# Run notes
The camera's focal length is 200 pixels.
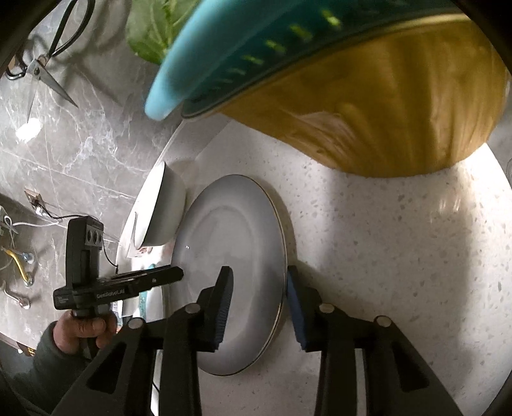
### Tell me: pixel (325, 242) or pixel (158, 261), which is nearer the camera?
pixel (325, 242)

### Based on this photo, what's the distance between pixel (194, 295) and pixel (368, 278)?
approximately 0.191 m

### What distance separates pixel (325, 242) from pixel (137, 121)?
approximately 0.341 m

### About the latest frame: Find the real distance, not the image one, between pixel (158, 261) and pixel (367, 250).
approximately 0.370 m

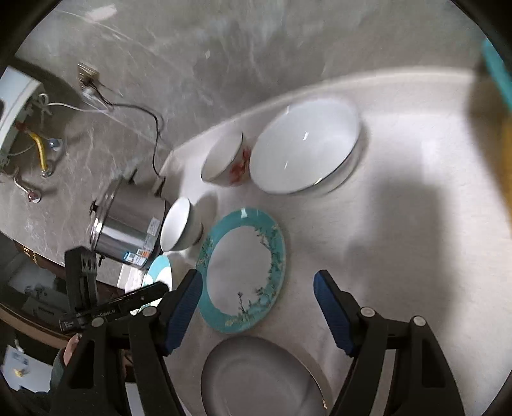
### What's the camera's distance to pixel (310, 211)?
approximately 0.239 m

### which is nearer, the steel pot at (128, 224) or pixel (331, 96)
pixel (331, 96)

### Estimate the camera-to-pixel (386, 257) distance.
approximately 0.156 m

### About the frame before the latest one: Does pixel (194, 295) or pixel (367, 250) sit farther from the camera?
pixel (194, 295)

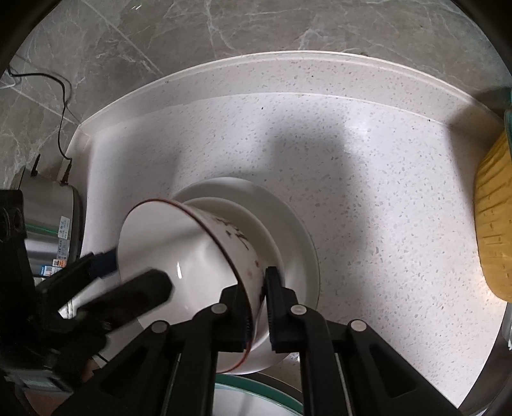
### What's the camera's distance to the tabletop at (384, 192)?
approximately 0.165 m

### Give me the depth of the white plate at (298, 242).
approximately 0.135 m

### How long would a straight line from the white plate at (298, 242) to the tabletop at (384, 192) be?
approximately 0.112 m

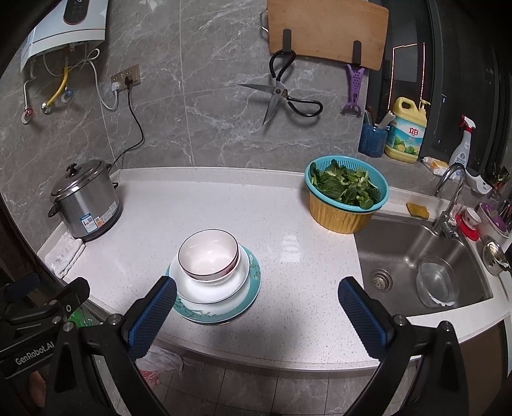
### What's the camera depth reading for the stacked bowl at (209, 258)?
approximately 0.400 m

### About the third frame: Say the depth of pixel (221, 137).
approximately 0.232 m

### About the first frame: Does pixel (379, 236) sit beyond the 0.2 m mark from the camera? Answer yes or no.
no

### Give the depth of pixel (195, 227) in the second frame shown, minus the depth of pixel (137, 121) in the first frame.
0.108 m

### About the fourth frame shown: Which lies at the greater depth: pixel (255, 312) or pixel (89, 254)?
pixel (89, 254)

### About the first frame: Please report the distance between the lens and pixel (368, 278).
approximately 0.088 m

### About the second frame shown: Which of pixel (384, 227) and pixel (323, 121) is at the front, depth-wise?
pixel (384, 227)

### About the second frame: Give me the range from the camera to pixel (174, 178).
approximately 0.671 m

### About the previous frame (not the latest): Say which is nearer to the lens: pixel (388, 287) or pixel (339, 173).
pixel (388, 287)

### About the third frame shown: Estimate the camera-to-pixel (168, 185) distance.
approximately 0.241 m

